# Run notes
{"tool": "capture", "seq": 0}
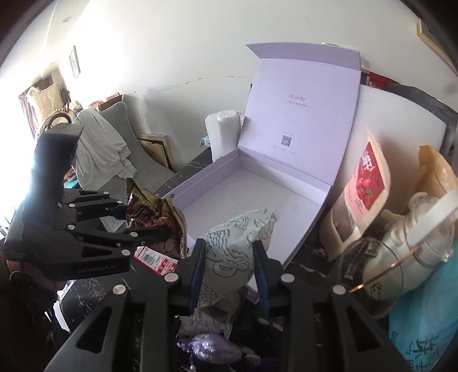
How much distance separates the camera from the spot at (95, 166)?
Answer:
About 0.694 m.
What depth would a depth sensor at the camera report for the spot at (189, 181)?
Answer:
0.332 m.
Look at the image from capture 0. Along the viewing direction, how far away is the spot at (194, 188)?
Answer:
It's 0.350 m away.
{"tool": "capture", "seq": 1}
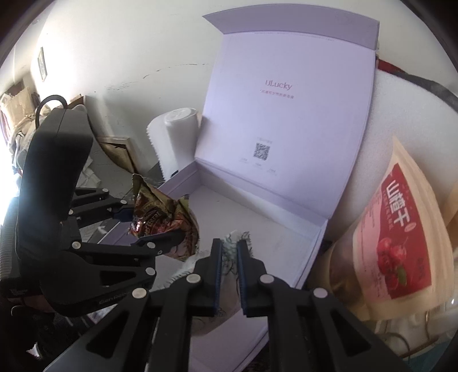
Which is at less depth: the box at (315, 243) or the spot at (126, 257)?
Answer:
Looks like the spot at (126, 257).
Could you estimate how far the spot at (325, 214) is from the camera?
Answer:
About 0.190 m.
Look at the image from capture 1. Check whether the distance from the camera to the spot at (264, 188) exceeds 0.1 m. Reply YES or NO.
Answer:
YES
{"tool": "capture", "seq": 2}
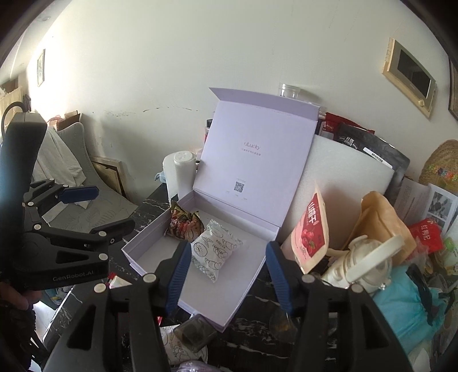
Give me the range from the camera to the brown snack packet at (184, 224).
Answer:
Its depth is about 0.349 m.
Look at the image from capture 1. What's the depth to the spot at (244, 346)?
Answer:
Close to 0.147 m.
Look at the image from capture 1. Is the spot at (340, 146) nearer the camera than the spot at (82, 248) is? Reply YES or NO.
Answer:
NO
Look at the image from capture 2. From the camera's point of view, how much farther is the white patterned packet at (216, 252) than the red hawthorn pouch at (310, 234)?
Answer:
Something like 0.083 m.
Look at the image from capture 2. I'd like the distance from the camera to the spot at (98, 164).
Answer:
It's roughly 0.869 m from the lens.
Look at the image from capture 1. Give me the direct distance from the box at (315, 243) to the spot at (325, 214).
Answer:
It's about 0.037 m.
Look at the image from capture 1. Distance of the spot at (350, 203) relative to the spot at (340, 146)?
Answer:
approx 0.067 m
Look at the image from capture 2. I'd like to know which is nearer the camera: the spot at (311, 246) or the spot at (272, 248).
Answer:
The spot at (272, 248), I think.
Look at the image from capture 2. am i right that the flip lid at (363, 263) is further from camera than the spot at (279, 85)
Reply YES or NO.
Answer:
NO
